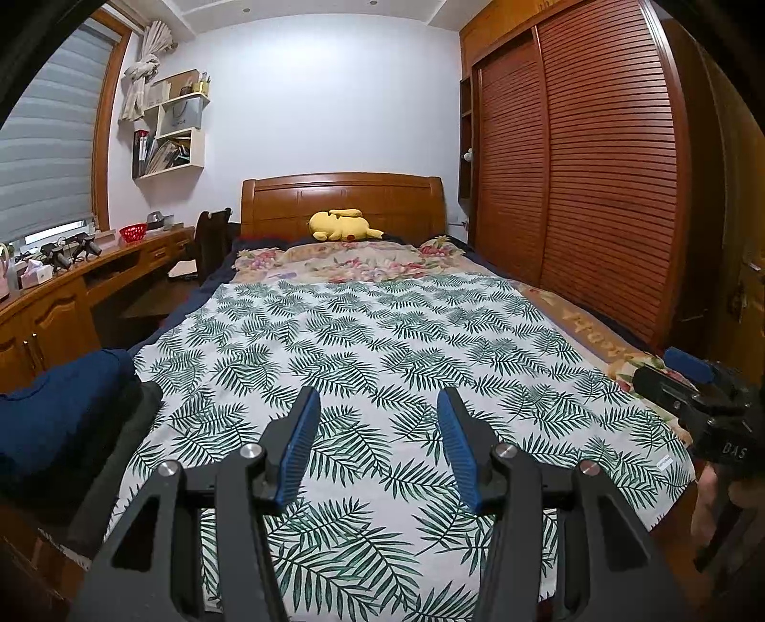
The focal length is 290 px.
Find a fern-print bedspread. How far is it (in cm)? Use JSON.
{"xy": [378, 536], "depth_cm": 26.8}
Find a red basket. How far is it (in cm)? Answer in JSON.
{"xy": [134, 232], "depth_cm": 130.0}
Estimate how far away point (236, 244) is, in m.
1.626
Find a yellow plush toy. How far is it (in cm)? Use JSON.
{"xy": [346, 225], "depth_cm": 175.3}
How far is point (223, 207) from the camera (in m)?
1.821
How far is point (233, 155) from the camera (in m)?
1.684
